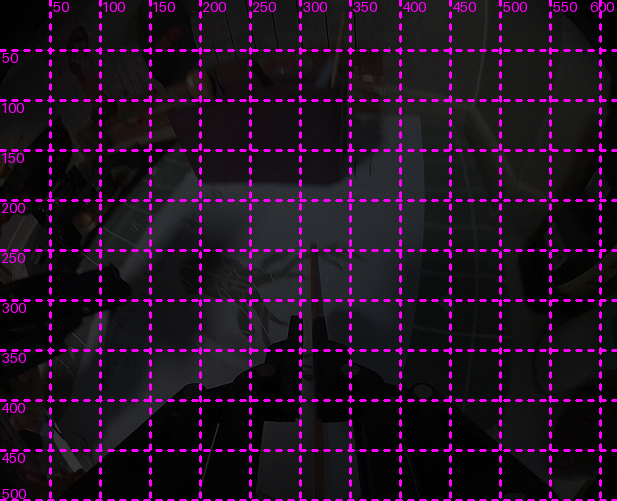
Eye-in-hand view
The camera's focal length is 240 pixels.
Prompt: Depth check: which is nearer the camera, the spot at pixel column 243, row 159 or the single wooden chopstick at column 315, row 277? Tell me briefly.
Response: Looks like the single wooden chopstick at column 315, row 277.

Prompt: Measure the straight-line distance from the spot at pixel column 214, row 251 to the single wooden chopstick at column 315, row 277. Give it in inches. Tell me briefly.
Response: Around 3.9 inches.

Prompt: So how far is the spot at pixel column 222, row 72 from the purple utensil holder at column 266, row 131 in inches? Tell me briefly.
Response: ~11.2 inches

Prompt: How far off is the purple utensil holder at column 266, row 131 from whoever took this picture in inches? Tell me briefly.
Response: Looks like 7.5 inches.

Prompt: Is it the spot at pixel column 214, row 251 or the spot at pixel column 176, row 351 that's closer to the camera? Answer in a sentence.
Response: Pretty sure it's the spot at pixel column 176, row 351.

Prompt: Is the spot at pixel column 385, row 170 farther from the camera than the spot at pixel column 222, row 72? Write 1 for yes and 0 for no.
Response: 0

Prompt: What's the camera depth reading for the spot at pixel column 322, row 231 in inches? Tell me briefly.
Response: 8.2 inches or so.

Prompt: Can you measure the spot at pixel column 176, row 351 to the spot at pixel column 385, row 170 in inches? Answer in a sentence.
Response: I get 10.7 inches.

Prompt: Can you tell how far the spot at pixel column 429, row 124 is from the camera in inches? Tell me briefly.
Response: Somewhere near 10.5 inches.

